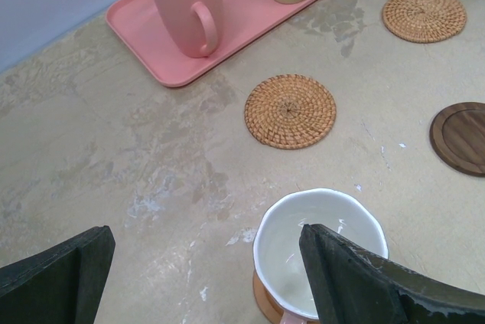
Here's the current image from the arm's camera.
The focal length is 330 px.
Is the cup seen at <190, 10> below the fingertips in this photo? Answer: No.
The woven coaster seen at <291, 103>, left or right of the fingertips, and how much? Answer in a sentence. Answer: I need to move sideways to line up with the woven coaster seen at <291, 103>, and the move is 8.7 centimeters right.
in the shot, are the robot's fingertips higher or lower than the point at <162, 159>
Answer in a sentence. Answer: In the shot, the robot's fingertips appear lower than the point at <162, 159>.
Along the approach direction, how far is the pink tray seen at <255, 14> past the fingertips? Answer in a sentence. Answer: Projected onto the approach axis, the distance from the fingertips to the pink tray comes to 41.4 centimeters.
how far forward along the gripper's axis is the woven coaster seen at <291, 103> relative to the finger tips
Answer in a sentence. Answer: Only counting the approach direction, the woven coaster seen at <291, 103> is forward of the fingertip plane by 25.3 centimeters.
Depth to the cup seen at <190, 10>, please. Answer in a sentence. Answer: The cup seen at <190, 10> sits 37.0 centimeters from the camera.
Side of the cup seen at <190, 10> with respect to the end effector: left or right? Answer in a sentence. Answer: Aligning the TCP with the cup seen at <190, 10> requires a shift to the left.
